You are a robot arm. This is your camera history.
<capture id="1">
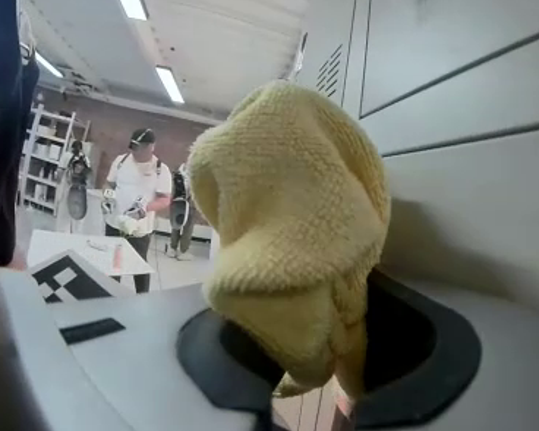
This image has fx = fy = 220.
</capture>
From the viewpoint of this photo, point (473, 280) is 2 inches away.
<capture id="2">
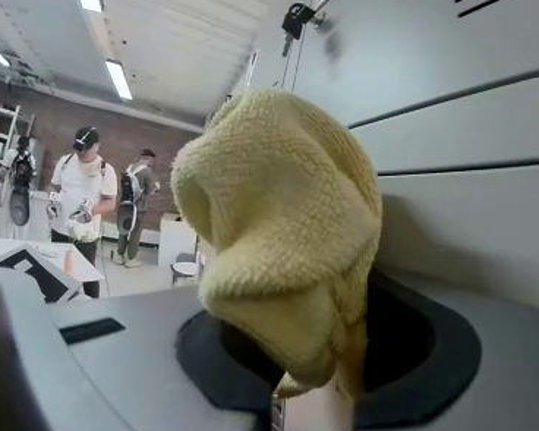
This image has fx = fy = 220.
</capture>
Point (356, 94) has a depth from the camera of 5 inches.
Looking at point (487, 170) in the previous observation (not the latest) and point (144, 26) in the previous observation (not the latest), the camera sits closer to point (487, 170) in the previous observation (not the latest).
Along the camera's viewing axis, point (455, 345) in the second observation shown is 2 inches out.
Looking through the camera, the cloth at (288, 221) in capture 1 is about 3 inches away.
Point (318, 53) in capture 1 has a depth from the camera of 10 inches.
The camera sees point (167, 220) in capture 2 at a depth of 145 inches.
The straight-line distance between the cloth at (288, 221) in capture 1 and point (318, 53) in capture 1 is 12 inches.
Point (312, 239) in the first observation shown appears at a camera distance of 3 inches.
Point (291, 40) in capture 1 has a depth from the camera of 73 inches.
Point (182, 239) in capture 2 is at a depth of 145 inches.
